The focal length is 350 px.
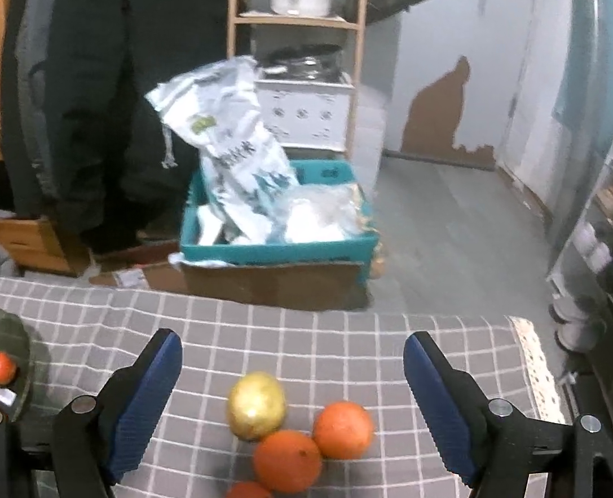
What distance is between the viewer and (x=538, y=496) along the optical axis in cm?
25.9

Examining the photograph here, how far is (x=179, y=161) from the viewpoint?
65.3 cm

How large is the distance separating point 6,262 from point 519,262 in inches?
71.18

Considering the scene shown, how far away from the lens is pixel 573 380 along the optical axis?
71.2 centimetres

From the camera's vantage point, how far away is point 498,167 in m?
1.697

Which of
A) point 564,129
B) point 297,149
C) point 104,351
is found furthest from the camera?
point 564,129

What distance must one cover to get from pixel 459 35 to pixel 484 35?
0.442ft

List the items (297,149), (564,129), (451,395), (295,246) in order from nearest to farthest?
(451,395), (295,246), (297,149), (564,129)

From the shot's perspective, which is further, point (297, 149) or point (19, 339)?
point (297, 149)

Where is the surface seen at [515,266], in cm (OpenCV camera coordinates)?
(78.3, 6.7, 113.2)

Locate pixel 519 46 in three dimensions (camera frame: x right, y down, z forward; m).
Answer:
(1.065, -0.991, 1.263)

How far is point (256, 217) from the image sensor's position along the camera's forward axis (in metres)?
0.646

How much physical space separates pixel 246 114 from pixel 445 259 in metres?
0.832

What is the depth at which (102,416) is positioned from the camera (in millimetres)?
63

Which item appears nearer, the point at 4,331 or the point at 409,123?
the point at 4,331

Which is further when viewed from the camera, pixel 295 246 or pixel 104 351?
pixel 295 246

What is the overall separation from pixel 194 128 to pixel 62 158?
0.274 m

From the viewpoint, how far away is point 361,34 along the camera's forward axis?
0.659 m

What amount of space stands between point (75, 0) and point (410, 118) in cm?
150.4

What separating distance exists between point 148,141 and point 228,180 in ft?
0.635

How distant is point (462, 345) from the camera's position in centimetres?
41.5

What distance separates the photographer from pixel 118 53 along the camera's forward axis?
49.1 centimetres

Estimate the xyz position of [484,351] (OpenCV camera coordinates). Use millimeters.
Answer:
(238, 137, 407)
